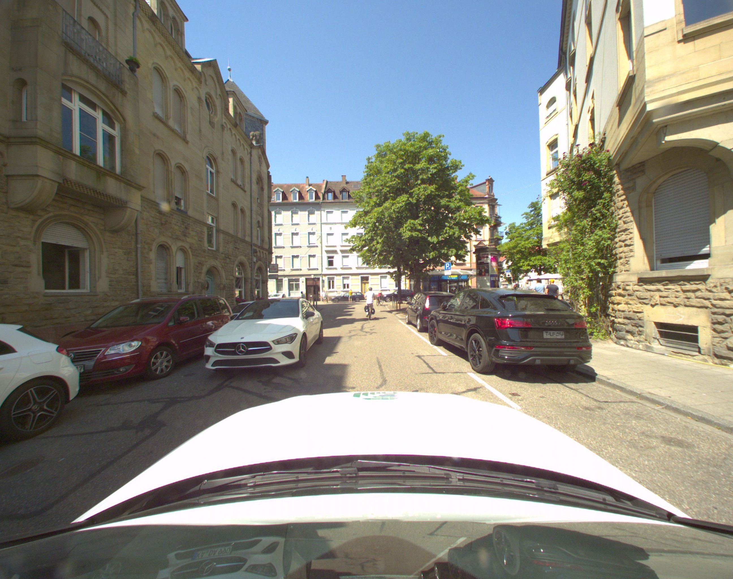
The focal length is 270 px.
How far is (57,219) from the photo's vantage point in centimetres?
776

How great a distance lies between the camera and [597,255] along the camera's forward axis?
24.1ft

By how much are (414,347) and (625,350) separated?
15.6 ft

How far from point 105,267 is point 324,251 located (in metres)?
34.8

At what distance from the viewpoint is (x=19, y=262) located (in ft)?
22.5

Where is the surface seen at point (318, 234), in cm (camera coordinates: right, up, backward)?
(-837, 843, -4359)

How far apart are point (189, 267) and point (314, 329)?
10.1 metres

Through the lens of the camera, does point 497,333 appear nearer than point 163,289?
Yes

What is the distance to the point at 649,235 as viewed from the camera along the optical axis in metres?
6.32

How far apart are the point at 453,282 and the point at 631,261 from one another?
1849 centimetres

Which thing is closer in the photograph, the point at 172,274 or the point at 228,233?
the point at 172,274

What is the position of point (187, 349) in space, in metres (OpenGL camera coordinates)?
(-4.14, -1.36, -6.17)

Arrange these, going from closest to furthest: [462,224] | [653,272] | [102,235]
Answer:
[653,272] < [102,235] < [462,224]

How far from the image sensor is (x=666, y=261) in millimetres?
6387

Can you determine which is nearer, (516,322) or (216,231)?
(516,322)

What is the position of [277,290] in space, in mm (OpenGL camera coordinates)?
(-14941, -427, -43642)

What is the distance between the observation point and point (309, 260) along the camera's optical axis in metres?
43.6

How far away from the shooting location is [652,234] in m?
6.32

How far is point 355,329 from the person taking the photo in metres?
11.3

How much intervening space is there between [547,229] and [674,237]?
14382mm

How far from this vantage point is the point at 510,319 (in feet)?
15.4

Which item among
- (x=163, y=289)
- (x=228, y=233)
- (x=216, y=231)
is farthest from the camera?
(x=228, y=233)

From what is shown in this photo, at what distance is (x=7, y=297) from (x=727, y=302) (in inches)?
595
